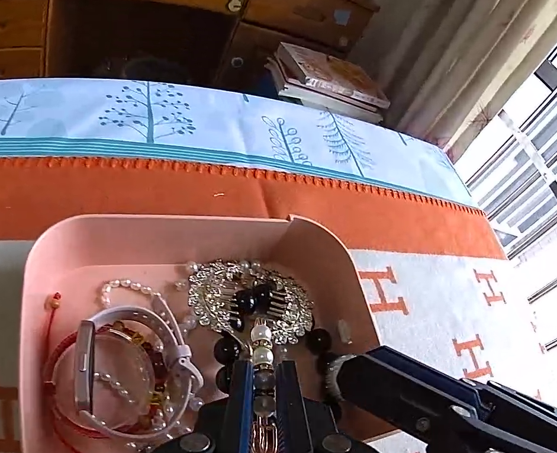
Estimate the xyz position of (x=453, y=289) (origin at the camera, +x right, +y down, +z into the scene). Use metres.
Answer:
(0.170, 0.056, 0.319)

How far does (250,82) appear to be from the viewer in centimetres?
99.0

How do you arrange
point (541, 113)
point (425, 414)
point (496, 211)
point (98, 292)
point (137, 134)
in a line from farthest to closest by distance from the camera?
point (496, 211) > point (541, 113) > point (137, 134) > point (98, 292) > point (425, 414)

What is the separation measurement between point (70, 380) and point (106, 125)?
8.18 inches

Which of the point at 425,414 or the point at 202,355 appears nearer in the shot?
the point at 425,414

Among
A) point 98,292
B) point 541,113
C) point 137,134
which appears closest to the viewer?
point 98,292

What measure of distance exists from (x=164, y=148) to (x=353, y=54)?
90.2cm

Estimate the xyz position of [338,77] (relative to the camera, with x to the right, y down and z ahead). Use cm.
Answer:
(13.9, -34.4, 78.0)

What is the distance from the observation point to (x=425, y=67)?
29.71 inches

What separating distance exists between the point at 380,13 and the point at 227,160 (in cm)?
89.4

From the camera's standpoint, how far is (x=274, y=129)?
13.98 inches

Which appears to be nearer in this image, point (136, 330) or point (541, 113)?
point (136, 330)

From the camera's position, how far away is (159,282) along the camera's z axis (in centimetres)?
20.5

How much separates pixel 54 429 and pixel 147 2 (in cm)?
104.3

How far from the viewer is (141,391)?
6.22 inches

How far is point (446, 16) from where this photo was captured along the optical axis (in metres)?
0.70

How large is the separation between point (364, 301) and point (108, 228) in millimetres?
144

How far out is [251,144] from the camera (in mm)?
326

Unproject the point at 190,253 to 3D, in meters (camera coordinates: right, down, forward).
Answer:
(-0.052, 0.016, 0.212)

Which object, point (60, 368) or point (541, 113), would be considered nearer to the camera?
point (60, 368)

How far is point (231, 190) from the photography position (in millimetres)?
276

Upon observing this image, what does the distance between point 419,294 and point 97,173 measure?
0.898 ft

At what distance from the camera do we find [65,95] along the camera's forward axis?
0.915 ft
